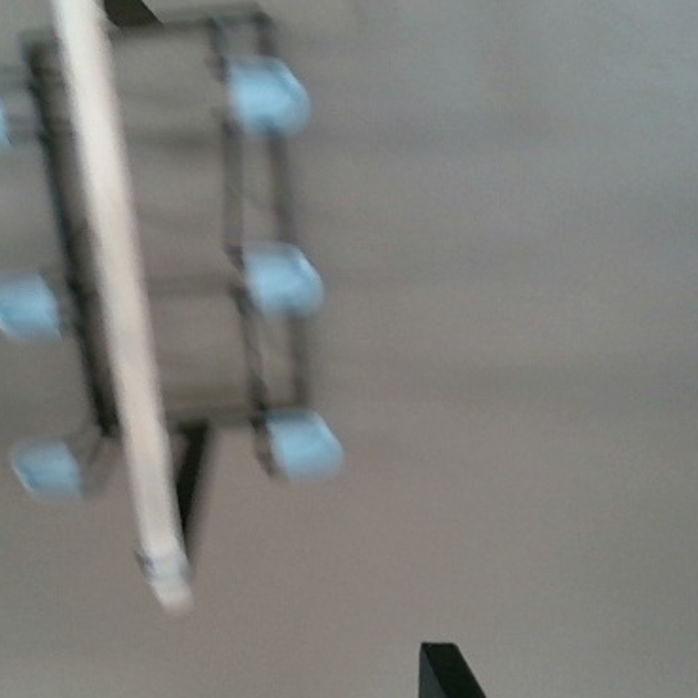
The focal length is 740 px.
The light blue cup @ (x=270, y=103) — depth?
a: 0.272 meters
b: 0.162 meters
a

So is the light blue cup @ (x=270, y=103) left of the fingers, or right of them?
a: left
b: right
b

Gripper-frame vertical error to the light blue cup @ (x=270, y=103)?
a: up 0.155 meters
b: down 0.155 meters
a

